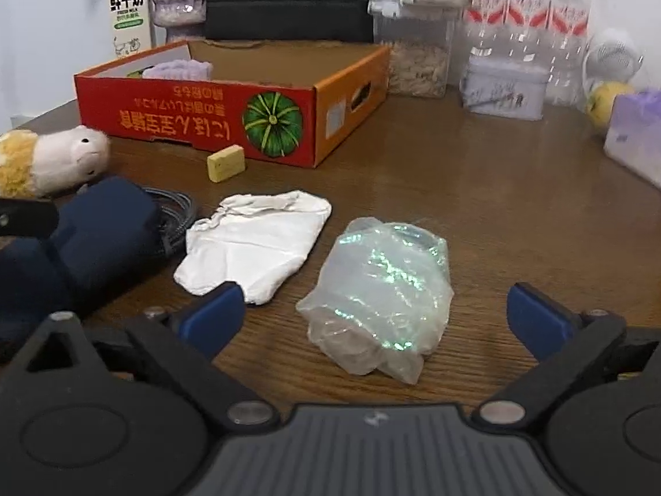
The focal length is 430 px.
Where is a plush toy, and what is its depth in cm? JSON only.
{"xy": [31, 166], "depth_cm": 26.7}
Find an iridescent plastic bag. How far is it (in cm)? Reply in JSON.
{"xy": [378, 307], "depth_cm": 15.2}
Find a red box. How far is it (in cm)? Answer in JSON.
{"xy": [285, 100], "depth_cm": 33.6}
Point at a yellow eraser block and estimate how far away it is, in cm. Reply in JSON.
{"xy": [227, 163], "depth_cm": 33.4}
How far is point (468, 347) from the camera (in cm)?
19.5
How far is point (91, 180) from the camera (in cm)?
31.7
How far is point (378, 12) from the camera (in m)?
0.53
